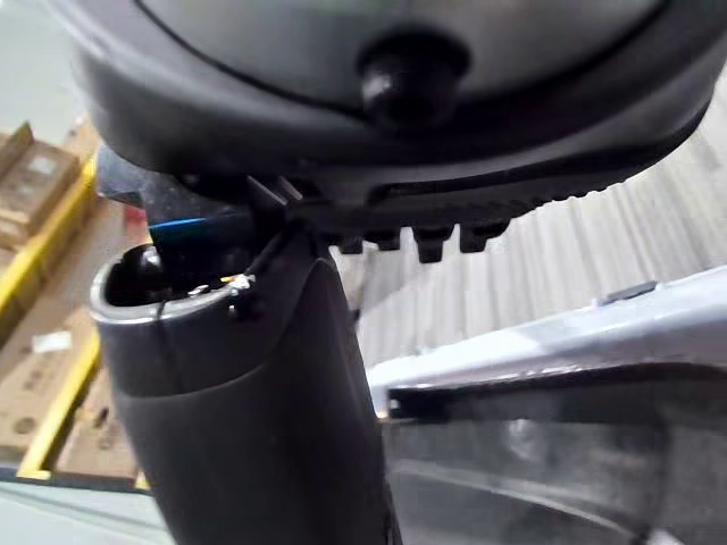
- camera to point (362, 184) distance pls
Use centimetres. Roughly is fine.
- ~6 cm.
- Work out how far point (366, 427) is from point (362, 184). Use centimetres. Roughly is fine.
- ~5 cm.
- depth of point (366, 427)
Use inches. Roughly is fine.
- ~3 in.
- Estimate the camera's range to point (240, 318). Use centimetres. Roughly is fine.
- ~5 cm.
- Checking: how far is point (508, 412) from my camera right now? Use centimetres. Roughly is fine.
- ~17 cm.
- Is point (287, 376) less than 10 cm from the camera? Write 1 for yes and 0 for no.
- 1
